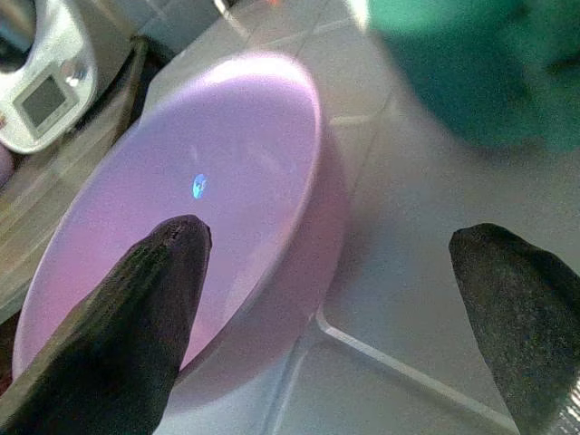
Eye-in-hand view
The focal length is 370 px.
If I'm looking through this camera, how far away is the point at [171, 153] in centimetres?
approx. 18.4 centimeters
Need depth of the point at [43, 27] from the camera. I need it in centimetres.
approx. 65.1 centimeters
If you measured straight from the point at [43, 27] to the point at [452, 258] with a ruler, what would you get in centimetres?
approx. 80.8 centimeters
